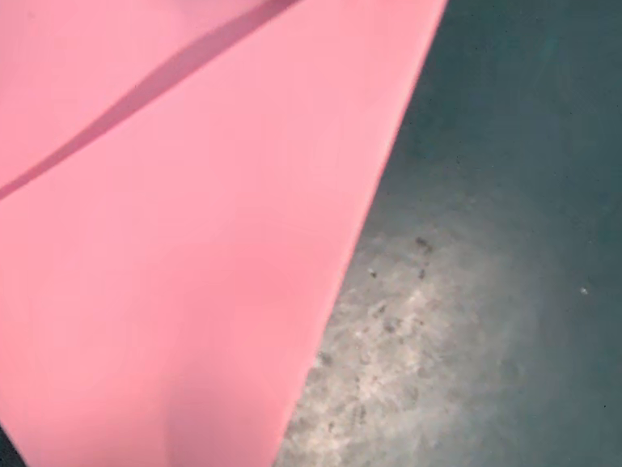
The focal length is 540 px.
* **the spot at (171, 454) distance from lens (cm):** 10.2
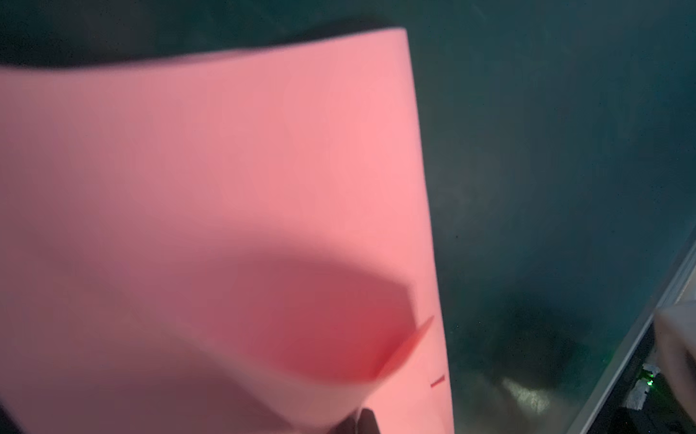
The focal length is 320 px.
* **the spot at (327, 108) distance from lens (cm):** 7.1
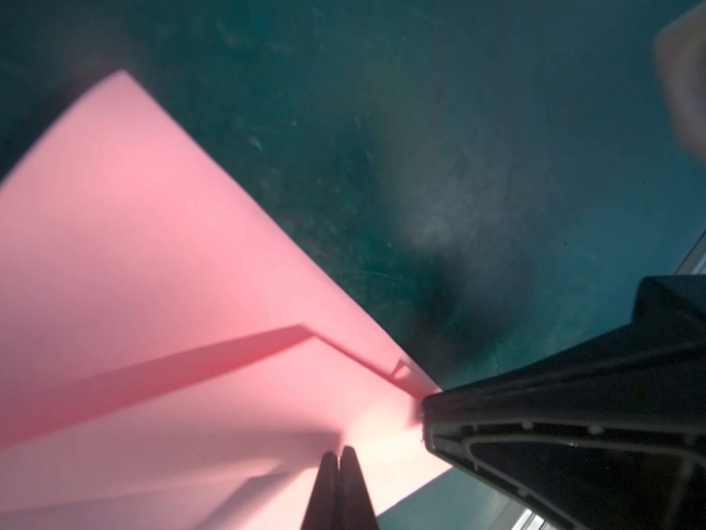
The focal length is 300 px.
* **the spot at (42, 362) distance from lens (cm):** 5.7
